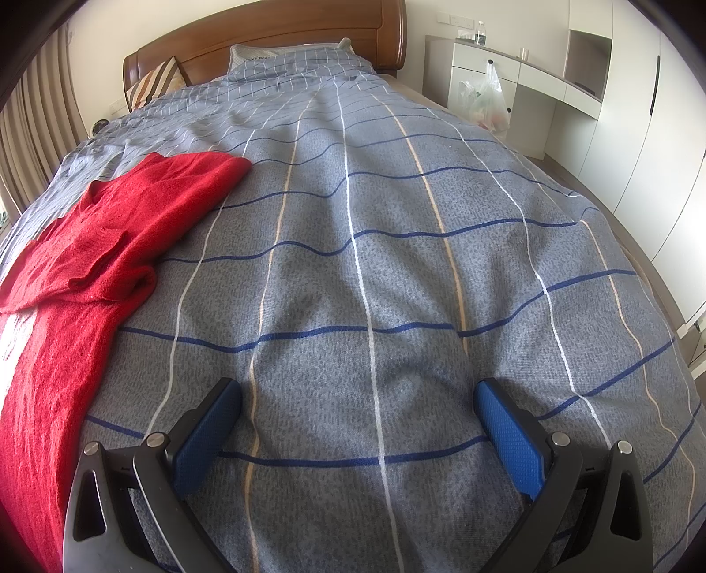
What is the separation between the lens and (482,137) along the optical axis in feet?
0.61

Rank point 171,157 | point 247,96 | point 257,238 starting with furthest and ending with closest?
1. point 247,96
2. point 171,157
3. point 257,238

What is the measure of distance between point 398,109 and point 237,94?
82.9 centimetres

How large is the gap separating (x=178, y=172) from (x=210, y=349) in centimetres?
19.2

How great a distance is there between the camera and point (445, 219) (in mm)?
131

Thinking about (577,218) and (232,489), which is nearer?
(232,489)

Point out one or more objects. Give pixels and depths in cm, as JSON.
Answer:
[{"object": "plastic bag", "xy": [486, 102], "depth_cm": 97.9}]

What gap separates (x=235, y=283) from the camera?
11.8 centimetres

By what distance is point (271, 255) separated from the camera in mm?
128

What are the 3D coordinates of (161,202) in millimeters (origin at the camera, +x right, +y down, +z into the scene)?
(-145, -74, 153)

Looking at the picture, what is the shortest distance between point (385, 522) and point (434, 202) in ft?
0.48

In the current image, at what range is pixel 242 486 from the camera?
0.07 meters

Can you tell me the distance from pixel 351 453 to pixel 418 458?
0.069 feet

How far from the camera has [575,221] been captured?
0.420ft

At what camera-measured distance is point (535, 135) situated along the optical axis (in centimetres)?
151.0

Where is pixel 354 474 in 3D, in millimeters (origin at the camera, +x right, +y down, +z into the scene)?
(-1, 53, 71)

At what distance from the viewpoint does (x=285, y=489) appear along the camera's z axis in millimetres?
66

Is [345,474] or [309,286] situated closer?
[345,474]
